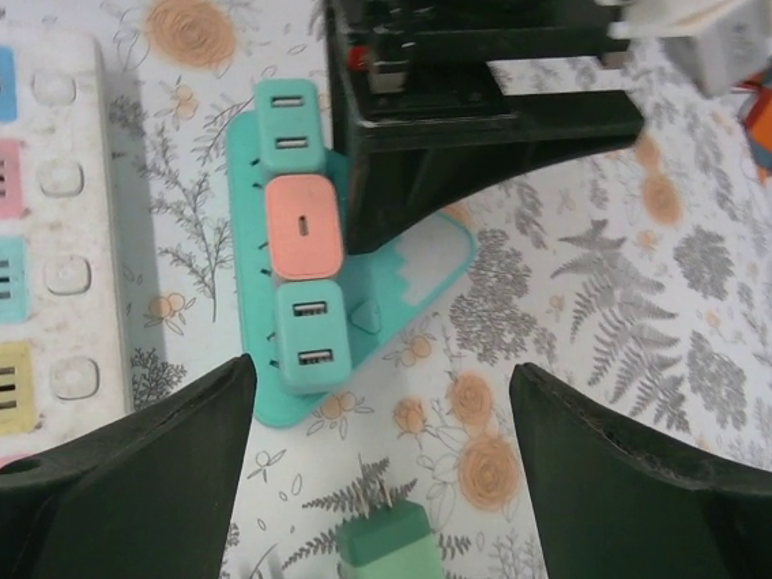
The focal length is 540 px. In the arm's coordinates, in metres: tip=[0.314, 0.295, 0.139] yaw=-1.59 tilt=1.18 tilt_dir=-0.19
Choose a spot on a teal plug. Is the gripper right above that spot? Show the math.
Teal plug: at (289, 120)
Going straight down, the gripper lands at: (324, 393)
Error right in the picture ~ -0.022 m
Error up in the picture ~ 0.104 m
Picture right, in the arm's axes = (cos(yaw), sin(yaw)) = (cos(-1.59), sin(-1.59)) = (-0.019, -1.000)
Picture up, in the arm's axes = (-sin(yaw), cos(yaw)) = (1.000, -0.019)
Move = error right * picture right + error up * picture up = -0.022 * (-0.019, -1.000) + 0.104 * (1.000, -0.019) = (0.104, 0.020) m
Target = tip + move = (0.314, 0.295) + (0.104, 0.020) = (0.418, 0.315) m
Distance to move = sqrt(0.104**2 + 0.020**2) = 0.106 m
Lined up (within 0.02 m)? 0.106 >= 0.02, so no
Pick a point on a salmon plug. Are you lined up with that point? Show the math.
Salmon plug: at (304, 228)
Going straight down, the gripper lands at: (324, 393)
Error right in the picture ~ -0.013 m
Error up in the picture ~ 0.061 m
Picture right, in the arm's axes = (cos(yaw), sin(yaw)) = (cos(-1.59), sin(-1.59)) = (-0.019, -1.000)
Picture up, in the arm's axes = (-sin(yaw), cos(yaw)) = (1.000, -0.019)
Move = error right * picture right + error up * picture up = -0.013 * (-0.019, -1.000) + 0.061 * (1.000, -0.019) = (0.061, 0.012) m
Target = tip + move = (0.314, 0.295) + (0.061, 0.012) = (0.375, 0.307) m
Distance to move = sqrt(0.061**2 + 0.012**2) = 0.062 m
Lined up (within 0.02 m)? 0.062 >= 0.02, so no
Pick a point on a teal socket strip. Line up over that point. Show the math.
Teal socket strip: at (429, 278)
Going straight down, the gripper lands at: (324, 393)
Error right in the picture ~ 0.057 m
Error up in the picture ~ 0.060 m
Picture right, in the arm's axes = (cos(yaw), sin(yaw)) = (cos(-1.59), sin(-1.59)) = (-0.019, -1.000)
Picture up, in the arm's axes = (-sin(yaw), cos(yaw)) = (1.000, -0.019)
Move = error right * picture right + error up * picture up = 0.057 * (-0.019, -1.000) + 0.060 * (1.000, -0.019) = (0.059, -0.058) m
Target = tip + move = (0.314, 0.295) + (0.059, -0.058) = (0.373, 0.237) m
Distance to move = sqrt(0.059**2 + (-0.058)**2) = 0.083 m
Lined up before the move (within 0.02 m)? 0.083 >= 0.02, so no
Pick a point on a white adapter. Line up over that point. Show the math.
White adapter: at (712, 34)
Going straight down, the gripper lands at: (324, 393)
Error right in the picture ~ 0.111 m
Error up in the picture ~ 0.123 m
Picture right, in the arm's axes = (cos(yaw), sin(yaw)) = (cos(-1.59), sin(-1.59)) = (-0.019, -1.000)
Picture up, in the arm's axes = (-sin(yaw), cos(yaw)) = (1.000, -0.019)
Move = error right * picture right + error up * picture up = 0.111 * (-0.019, -1.000) + 0.123 * (1.000, -0.019) = (0.121, -0.113) m
Target = tip + move = (0.314, 0.295) + (0.121, -0.113) = (0.435, 0.182) m
Distance to move = sqrt(0.121**2 + (-0.113)**2) = 0.166 m
Lined up before the move (within 0.02 m)? 0.166 >= 0.02, so no
